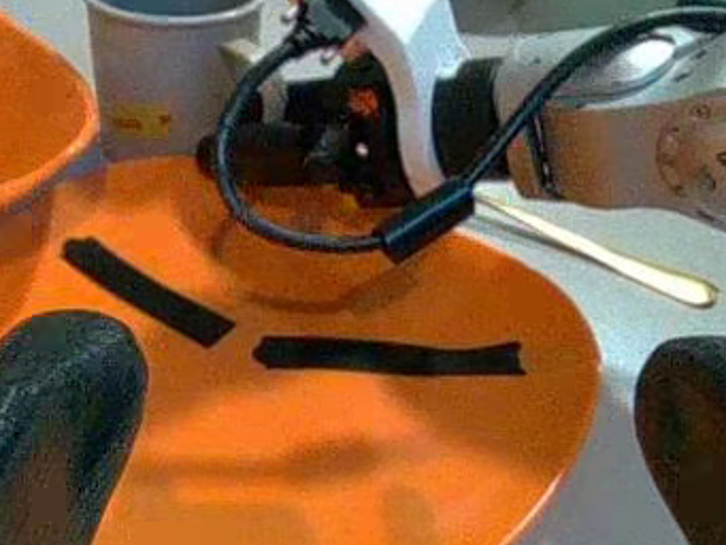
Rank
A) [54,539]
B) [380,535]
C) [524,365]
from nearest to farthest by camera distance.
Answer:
1. [54,539]
2. [380,535]
3. [524,365]

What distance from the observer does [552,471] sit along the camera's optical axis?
26.6cm

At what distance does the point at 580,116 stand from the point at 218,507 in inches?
6.55

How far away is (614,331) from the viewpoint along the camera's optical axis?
338 mm

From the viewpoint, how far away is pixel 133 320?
30.3 cm

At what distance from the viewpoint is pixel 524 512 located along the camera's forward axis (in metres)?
0.253

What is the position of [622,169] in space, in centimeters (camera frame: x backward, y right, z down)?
(-28.4, 8.4, -3.3)

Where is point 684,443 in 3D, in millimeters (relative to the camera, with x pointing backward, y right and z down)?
(-96, 35, 19)

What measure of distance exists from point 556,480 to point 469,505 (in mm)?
28

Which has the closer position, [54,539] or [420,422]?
[54,539]

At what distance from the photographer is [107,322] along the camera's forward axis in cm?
9.1

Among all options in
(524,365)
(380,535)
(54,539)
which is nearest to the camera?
(54,539)

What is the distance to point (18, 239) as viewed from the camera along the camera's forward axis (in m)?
0.321

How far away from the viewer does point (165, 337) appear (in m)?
0.299

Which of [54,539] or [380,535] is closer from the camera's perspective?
[54,539]

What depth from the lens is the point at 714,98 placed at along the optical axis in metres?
0.255

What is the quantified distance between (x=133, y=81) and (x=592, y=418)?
224 millimetres

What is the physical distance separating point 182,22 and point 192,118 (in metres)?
0.043

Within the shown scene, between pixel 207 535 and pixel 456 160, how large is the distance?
15.2 cm

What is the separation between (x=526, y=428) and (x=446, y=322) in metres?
0.055

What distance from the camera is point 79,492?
0.083 meters

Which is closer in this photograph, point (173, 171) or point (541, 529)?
point (541, 529)

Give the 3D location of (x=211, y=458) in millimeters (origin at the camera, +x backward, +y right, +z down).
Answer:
(-261, -46, 57)
